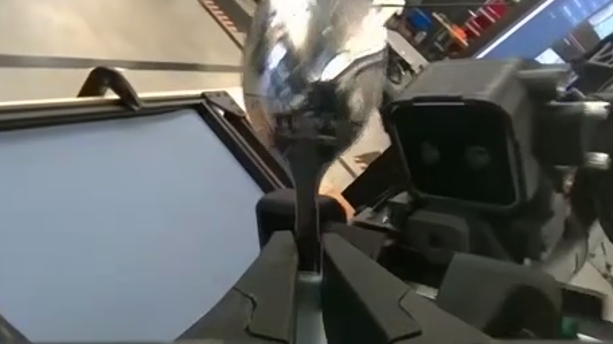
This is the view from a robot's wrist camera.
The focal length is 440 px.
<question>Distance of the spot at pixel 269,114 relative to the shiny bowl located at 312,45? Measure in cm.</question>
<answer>1.8 cm</answer>
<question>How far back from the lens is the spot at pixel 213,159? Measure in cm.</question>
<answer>61.0 cm</answer>
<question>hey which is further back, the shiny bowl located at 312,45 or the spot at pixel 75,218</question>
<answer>The spot at pixel 75,218</answer>
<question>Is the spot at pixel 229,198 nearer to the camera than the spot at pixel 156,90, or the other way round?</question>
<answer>The spot at pixel 229,198</answer>
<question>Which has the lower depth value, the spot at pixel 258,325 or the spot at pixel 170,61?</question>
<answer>The spot at pixel 258,325</answer>
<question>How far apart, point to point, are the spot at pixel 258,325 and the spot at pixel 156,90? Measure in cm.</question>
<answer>230.4 cm</answer>
